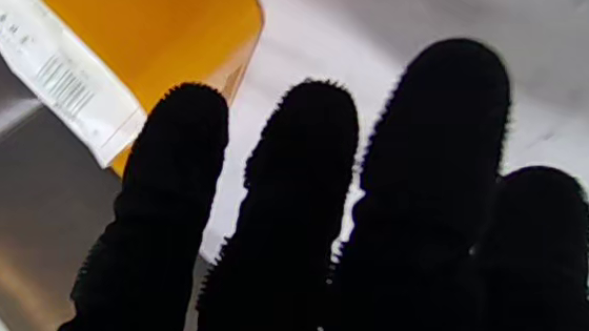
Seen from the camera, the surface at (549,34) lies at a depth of 0.152 metres.
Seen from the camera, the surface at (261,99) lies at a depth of 0.262 metres.
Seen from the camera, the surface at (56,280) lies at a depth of 0.504 metres.
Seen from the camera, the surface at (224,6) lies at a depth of 0.209 metres.
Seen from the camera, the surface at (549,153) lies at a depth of 0.176 metres.
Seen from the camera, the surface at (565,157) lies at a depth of 0.173 metres.
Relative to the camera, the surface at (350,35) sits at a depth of 0.196 metres.
